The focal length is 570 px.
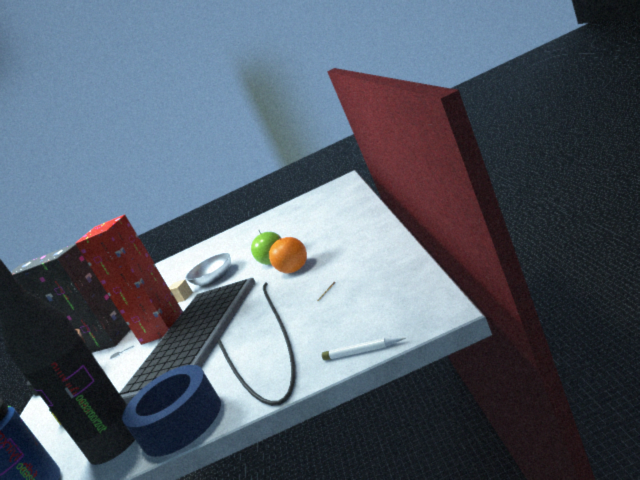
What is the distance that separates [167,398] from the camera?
2.489 feet

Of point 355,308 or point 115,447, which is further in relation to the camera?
point 355,308

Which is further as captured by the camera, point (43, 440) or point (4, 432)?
point (43, 440)

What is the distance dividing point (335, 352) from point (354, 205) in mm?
559

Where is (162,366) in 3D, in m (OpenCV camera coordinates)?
(-0.239, 0.192, 0.868)

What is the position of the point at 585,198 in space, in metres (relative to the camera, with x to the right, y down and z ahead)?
(1.047, -0.164, 2.252)

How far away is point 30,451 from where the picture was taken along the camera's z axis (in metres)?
0.700

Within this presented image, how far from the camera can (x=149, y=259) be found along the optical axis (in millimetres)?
1027

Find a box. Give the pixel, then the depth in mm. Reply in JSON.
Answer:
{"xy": [130, 278], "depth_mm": 973}

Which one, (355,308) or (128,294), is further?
(128,294)

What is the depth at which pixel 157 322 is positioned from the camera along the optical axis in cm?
100.4

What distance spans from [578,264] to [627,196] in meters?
0.462

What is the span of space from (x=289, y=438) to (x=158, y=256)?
2.893m

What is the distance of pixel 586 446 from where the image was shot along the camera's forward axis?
48.92 inches

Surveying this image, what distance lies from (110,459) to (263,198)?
152.48 inches

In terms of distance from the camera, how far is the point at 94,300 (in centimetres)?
106.2

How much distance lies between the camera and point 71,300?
41.36 inches

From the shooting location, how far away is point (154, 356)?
91.4 cm
